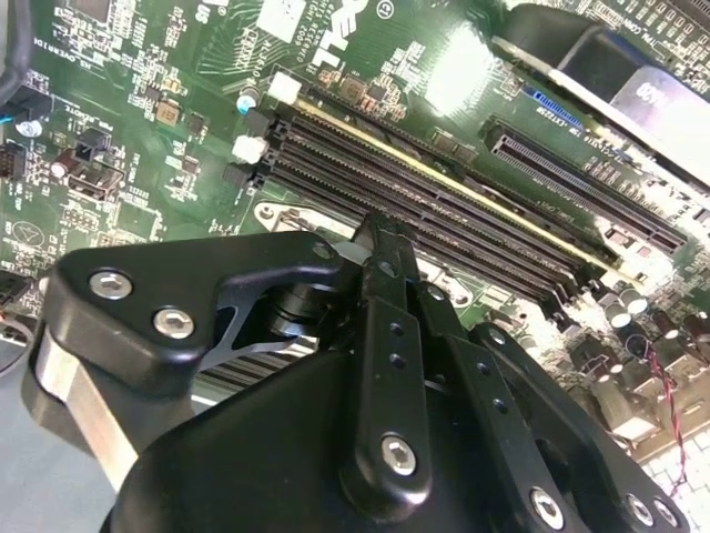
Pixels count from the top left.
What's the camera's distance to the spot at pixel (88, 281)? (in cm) About 6.8 cm
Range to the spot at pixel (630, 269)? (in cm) About 18.7 cm
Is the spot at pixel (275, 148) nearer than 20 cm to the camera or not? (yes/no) Yes
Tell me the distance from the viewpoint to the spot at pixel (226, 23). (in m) About 0.135 m
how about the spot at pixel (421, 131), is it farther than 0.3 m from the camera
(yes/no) No
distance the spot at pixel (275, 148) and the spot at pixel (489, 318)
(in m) About 0.123 m
